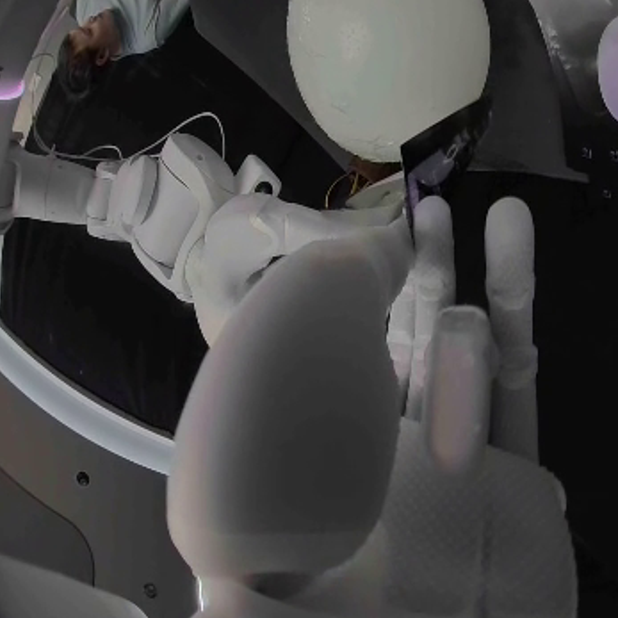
[request] Which is the far one, point column 330, row 118 or point column 159, row 364?
[reply] point column 159, row 364
[request] the depth at point column 170, row 385 (inches)? Number only.
[reply] 53
[request] How far apart are point column 155, row 440 and point column 323, row 95 in real space, point to point (inches)? Number only.
[reply] 69
[request] what is distance of point column 155, row 440 to the camera
Report lengths in inches. Number only.
[reply] 53
[request] Measure how far point column 330, row 118 and point column 170, row 385 are from each other. Report lengths in inches. Number only.
[reply] 61
[request] Does point column 389, row 63 fall at a range of less than 2.2 inches from the camera?
[reply] no
